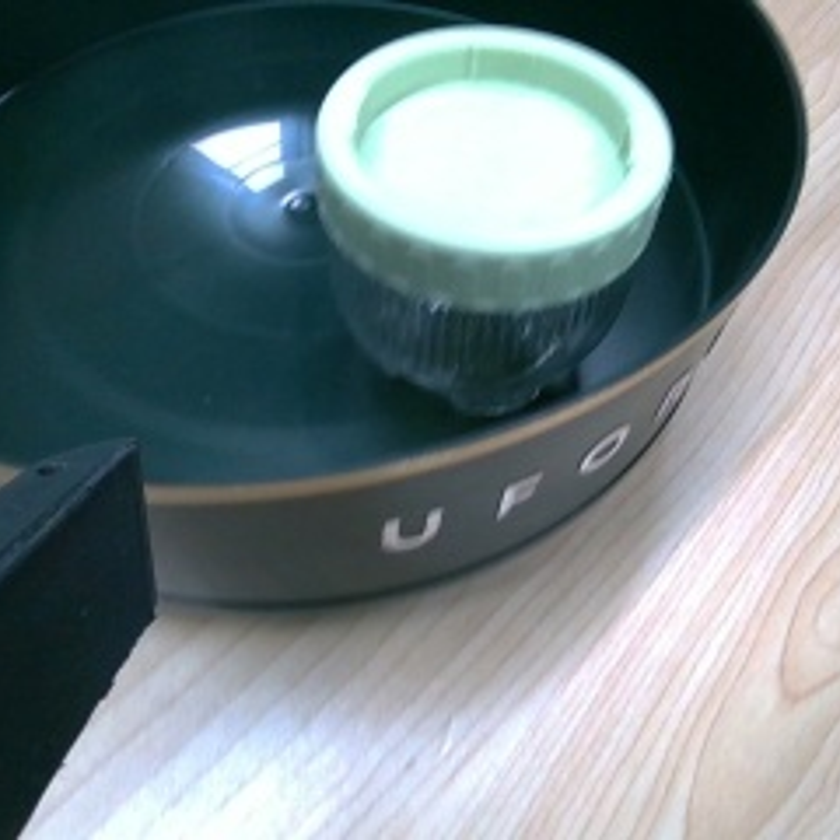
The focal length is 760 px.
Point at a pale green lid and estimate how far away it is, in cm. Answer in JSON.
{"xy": [505, 232], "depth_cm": 15.5}
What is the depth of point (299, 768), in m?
0.190
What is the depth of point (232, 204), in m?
0.268
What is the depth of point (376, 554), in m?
0.167
